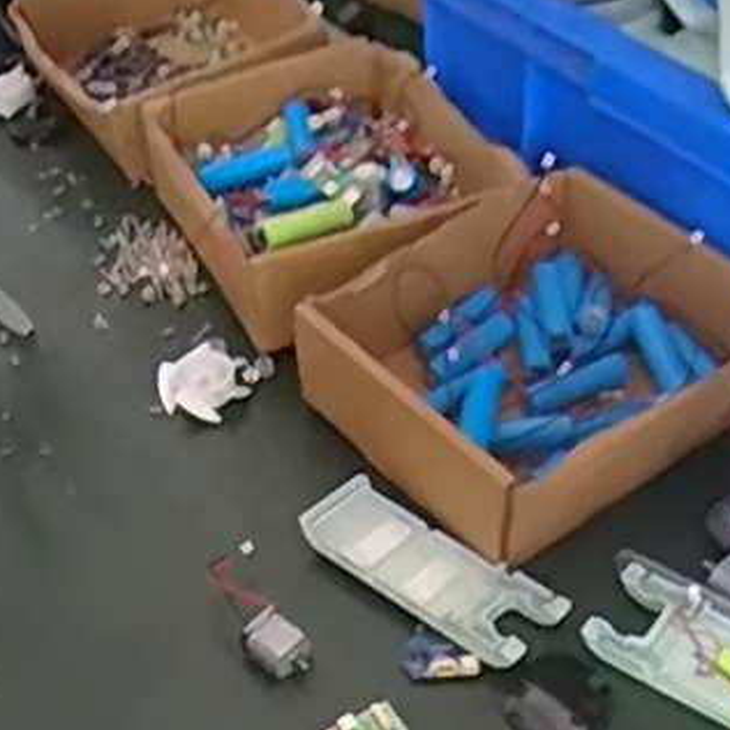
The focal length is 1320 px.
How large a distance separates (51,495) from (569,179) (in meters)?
0.278

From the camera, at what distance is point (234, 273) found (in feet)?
1.948

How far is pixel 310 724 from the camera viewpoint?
472 mm

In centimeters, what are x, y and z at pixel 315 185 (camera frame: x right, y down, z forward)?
(-2.4, -8.5, 62.9)

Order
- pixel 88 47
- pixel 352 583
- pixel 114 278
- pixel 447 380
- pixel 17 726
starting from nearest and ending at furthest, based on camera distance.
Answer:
pixel 17 726, pixel 352 583, pixel 447 380, pixel 114 278, pixel 88 47

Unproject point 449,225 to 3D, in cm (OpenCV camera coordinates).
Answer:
(3.8, -6.2, 59.8)

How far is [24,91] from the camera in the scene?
2.584 ft

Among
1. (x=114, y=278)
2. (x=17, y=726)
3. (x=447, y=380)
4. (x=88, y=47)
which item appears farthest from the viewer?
(x=88, y=47)

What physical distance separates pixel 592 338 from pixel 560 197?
75 mm

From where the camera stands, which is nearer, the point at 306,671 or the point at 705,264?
the point at 306,671

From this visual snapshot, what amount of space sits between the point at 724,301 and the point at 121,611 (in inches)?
11.08

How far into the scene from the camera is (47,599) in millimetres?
515

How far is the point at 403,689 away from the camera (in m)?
0.482

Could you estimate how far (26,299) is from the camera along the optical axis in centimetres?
66.0

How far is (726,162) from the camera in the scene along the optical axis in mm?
536

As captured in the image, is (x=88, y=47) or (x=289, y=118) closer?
(x=289, y=118)

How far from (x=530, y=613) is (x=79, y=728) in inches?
6.84

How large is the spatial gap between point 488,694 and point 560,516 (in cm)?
7.9

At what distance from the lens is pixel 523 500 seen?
49.4cm

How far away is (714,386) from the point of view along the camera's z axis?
0.530 meters

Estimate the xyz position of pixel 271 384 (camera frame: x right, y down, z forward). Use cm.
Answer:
(-4.3, 0.9, 60.5)

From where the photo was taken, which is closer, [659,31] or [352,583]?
[352,583]

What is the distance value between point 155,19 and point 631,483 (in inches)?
18.48
